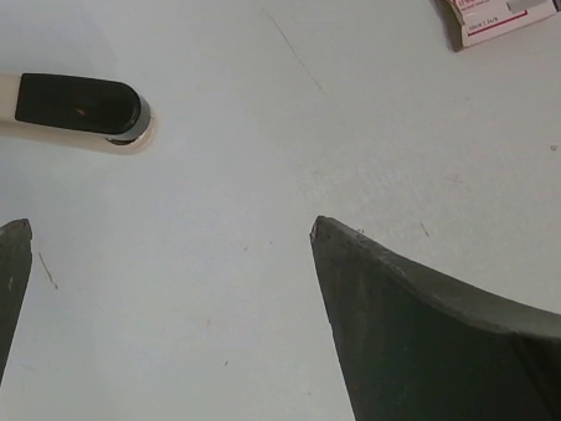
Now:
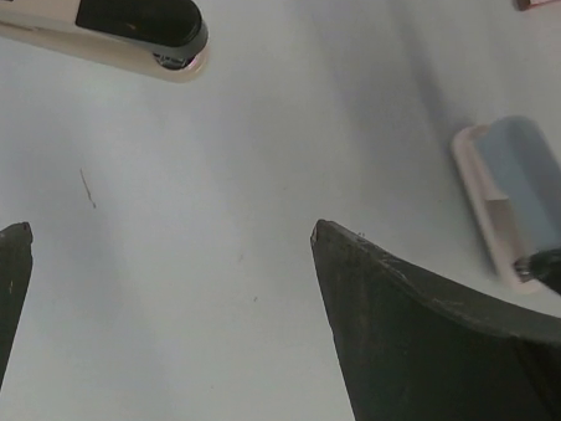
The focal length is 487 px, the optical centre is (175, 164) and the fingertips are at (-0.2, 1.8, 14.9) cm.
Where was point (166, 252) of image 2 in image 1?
[133, 326]
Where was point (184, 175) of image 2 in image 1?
[143, 248]
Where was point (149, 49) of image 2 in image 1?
[93, 133]
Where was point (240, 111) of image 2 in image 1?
[193, 178]
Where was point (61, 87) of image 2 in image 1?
[11, 171]
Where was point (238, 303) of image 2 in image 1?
[210, 368]
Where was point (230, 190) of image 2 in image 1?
[191, 258]
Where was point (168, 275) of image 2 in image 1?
[137, 348]
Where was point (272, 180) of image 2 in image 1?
[233, 244]
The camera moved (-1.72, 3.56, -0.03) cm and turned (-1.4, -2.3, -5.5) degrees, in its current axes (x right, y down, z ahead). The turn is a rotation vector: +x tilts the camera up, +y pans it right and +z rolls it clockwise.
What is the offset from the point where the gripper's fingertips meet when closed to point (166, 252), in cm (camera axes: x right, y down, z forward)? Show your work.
Match in image 1: (133, 326)
Lens distortion: small
Corrected for the turn = (133, 326) rotated by (1.4, 2.3, 5.5) degrees = (138, 309)
Shift in y = 309 - 252 = 57 px
Pixels from centre = 309 - 164 = 145 px
Depth = (focal length * move down - pixels from centre * move ahead) / shift = (487 * 3.56 - 145 * (-0.03)) / 57 = (1733.72 - (-4.35)) / 57 = 1738.07 / 57 = 30.5 cm
Right of the camera = (x - centre x) * depth / focal length = (166 - 175) * 30.5 / 487 = -0.6 cm
Down from the camera = (y - centre y) * depth / focal length = (252 - 164) * 30.5 / 487 = 5.5 cm
From the fingertips = (right, down, depth) - fingertips = (-0.6, 5.5, 30.5) - (-0.2, 1.8, 14.9) = (-0.4, 3.7, 15.6) cm
Between the fingers? no
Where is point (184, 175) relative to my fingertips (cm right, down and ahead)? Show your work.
Match in image 1: (143, 248)
Lens distortion: small
Corrected for the turn = (143, 248) rotated by (1.4, 2.3, 5.5) degrees = (155, 233)
Shift in y = 233 - 175 = 58 px
Pixels from centre = 233 - 164 = 69 px
Depth = (focal length * move down - pixels from centre * move ahead) / shift = (487 * 3.56 - 69 * (-0.03)) / 58 = (1733.72 - (-2.07)) / 58 = 1735.79 / 58 = 29.9 cm
Right of the camera = (x - centre x) * depth / focal length = (184 - 175) * 29.9 / 487 = 0.6 cm
Down from the camera = (y - centre y) * depth / focal length = (175 - 164) * 29.9 / 487 = 0.7 cm
From the fingertips = (right, down, depth) - fingertips = (0.6, 0.7, 29.9) - (-0.2, 1.8, 14.9) = (0.8, -1.1, 15.0) cm
Between the fingers? no
